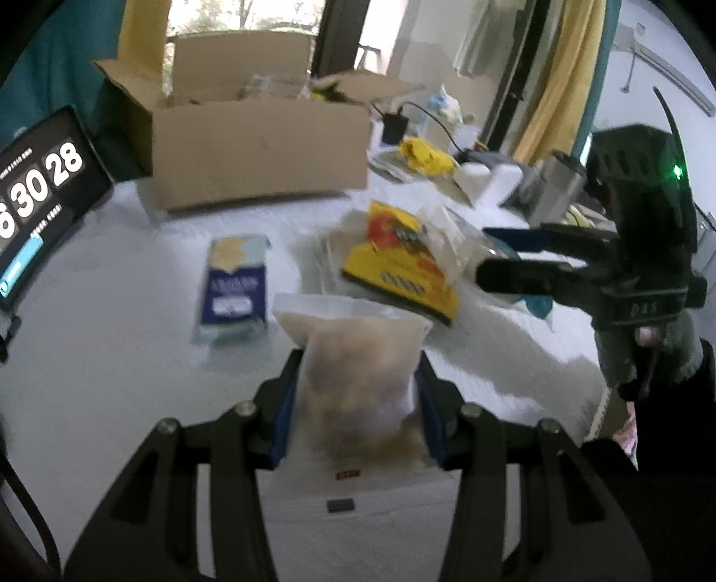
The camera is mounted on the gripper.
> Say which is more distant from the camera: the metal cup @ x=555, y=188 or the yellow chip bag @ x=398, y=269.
the metal cup
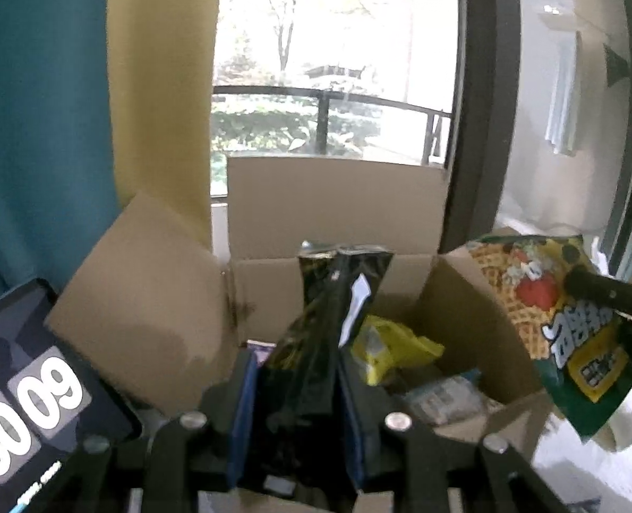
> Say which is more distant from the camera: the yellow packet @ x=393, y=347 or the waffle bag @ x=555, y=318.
the yellow packet
